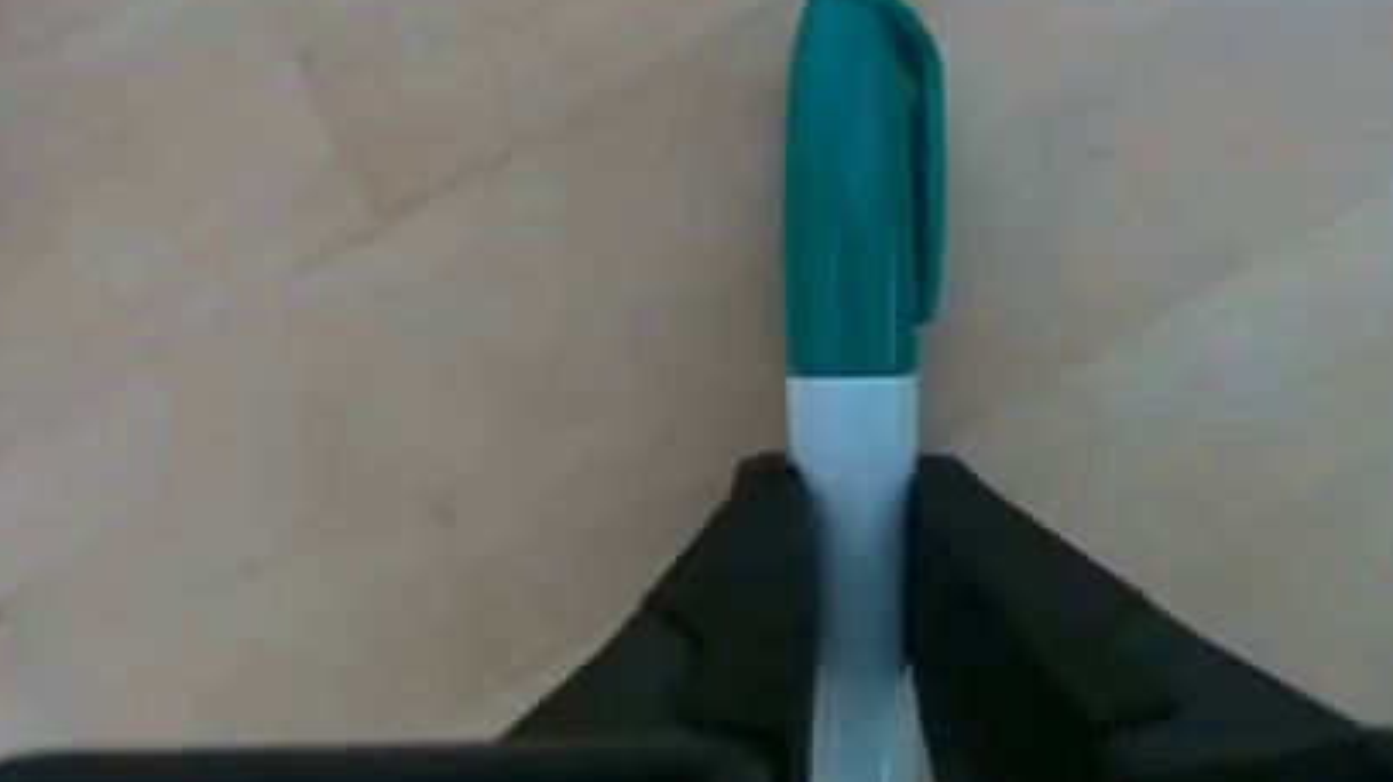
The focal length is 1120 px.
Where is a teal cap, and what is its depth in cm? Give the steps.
Pixel: (862, 121)
Opposite edges: (787, 169), (941, 169)
Apparent size = 941 - 787 = 154 px
Actual size: about 1.4 cm
Depth = focal length * actual size / apparent size = 1120 * 1.4 / 154 = 10.2 cm
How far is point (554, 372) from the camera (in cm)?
11.0
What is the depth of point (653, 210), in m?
0.110
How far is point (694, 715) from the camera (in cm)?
6.1
